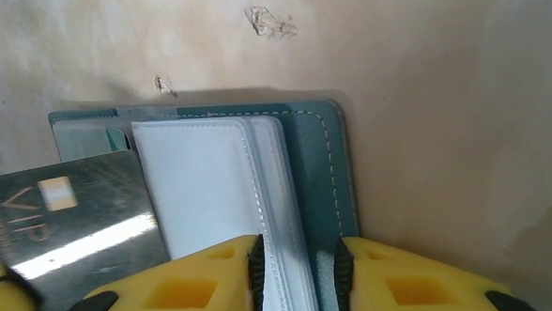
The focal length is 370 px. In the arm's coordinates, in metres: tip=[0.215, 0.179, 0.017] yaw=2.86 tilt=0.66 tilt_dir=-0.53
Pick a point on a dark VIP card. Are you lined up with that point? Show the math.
Dark VIP card: pixel (80, 231)
Spot straight below the gripper: (309, 247)
Gap right in the image: about -0.077 m
Gap up in the image: about -0.013 m (measured parallel to the ground, though from here the point appears above the landing spot)
Image right, in the arm's axes = (cos(yaw), sin(yaw)) = (cos(2.86), sin(2.86)) = (-0.961, 0.278)
Image up, in the arm's axes = (-sin(yaw), cos(yaw)) = (-0.278, -0.961)
Move = gap right * image right + gap up * image up = -0.077 * (-0.961, 0.278) + (-0.013) * (-0.278, -0.961) = (0.078, -0.009) m
Goal = tip + move = (0.215, 0.179) + (0.078, -0.009) = (0.293, 0.170) m
Length of the move = sqrt(0.078^2 + (-0.009)^2) = 0.079 m
Lined up (within 0.02 m)? 0.079 >= 0.02, so no
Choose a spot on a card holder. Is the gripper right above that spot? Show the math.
Card holder: pixel (218, 173)
Spot straight below the gripper: (309, 247)
Gap right in the image: about -0.030 m
Gap up in the image: about 0.013 m
Image right, in the arm's axes = (cos(yaw), sin(yaw)) = (cos(2.86), sin(2.86)) = (-0.961, 0.278)
Image up, in the arm's axes = (-sin(yaw), cos(yaw)) = (-0.278, -0.961)
Move = gap right * image right + gap up * image up = -0.030 * (-0.961, 0.278) + 0.013 * (-0.278, -0.961) = (0.025, -0.021) m
Goal = tip + move = (0.215, 0.179) + (0.025, -0.021) = (0.240, 0.158) m
Length of the move = sqrt(0.025^2 + (-0.021)^2) = 0.033 m
Lined up (within 0.02 m)? 0.033 >= 0.02, so no
